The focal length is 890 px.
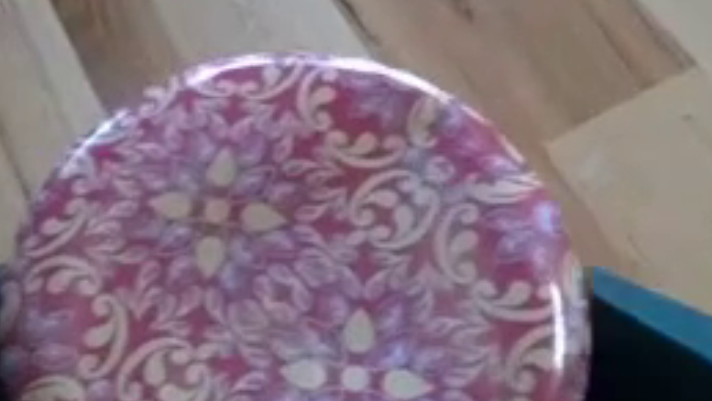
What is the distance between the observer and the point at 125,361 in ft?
0.290

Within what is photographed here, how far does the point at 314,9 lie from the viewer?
0.511 ft

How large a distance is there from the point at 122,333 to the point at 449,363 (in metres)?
0.033

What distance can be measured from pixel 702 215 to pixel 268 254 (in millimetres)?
76

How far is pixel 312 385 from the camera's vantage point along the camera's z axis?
89 mm

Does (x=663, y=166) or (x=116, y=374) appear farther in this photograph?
(x=663, y=166)

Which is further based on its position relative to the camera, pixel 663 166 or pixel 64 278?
pixel 663 166

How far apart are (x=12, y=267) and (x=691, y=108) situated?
4.20 inches

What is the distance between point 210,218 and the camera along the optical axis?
0.094 m

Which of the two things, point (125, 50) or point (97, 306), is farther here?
point (125, 50)

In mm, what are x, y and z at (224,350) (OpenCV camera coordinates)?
(-13, 15, 90)

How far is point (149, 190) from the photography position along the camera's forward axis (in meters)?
0.095

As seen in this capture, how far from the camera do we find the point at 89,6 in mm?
156

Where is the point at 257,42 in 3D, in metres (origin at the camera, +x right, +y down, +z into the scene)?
(-0.017, -0.027, 0.153)

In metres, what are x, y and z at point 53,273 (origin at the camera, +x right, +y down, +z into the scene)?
(-0.032, 0.008, 0.091)

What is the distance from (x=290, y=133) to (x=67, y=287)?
29mm

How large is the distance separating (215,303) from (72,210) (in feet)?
0.062

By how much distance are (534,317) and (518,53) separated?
70mm

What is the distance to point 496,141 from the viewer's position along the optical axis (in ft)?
0.327

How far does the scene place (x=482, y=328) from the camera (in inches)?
3.60

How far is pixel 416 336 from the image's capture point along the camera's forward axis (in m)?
0.091
